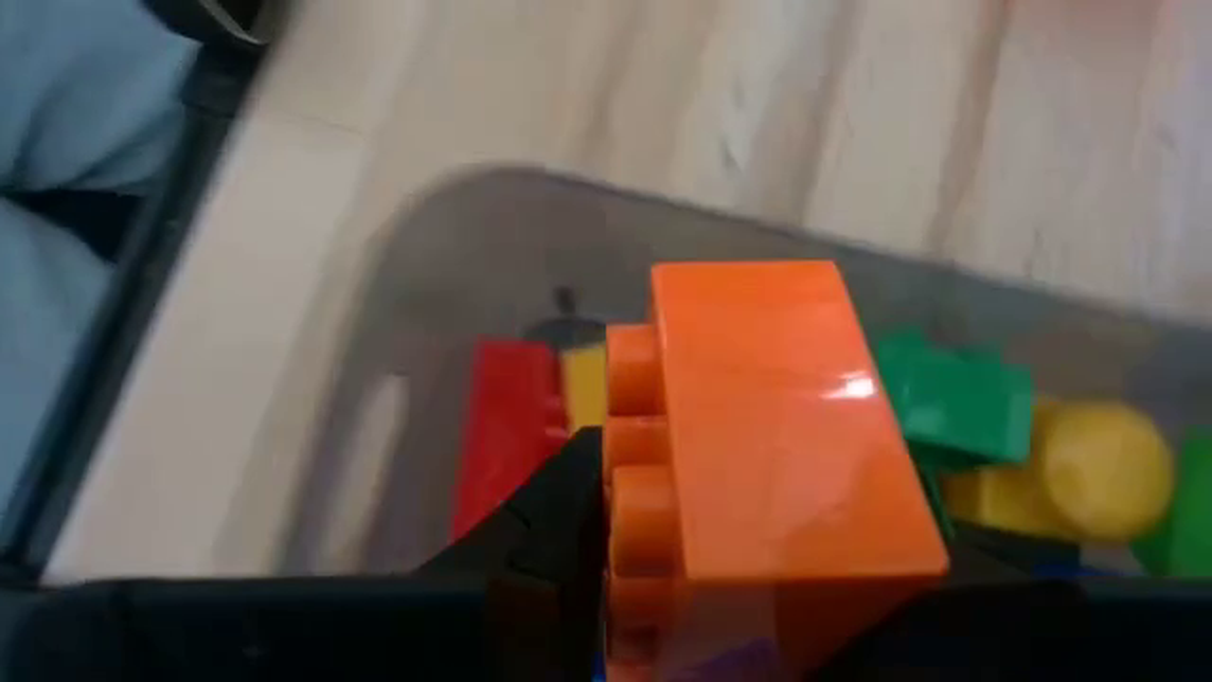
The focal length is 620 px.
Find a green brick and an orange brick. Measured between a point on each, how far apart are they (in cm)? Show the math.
Green brick: at (1171, 550), depth ≈ 11.4 cm
Orange brick: at (777, 542), depth ≈ 5.6 cm
Gap across the image ≈ 9.2 cm
Depth gap = 11.4 − 5.6 = 5.8 cm
Total distance = √(gap across the image² + depth gap²) = √(9.2² + 5.8²) = 10.9 cm
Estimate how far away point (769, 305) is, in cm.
7.7
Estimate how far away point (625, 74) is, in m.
0.20
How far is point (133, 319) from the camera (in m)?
0.19
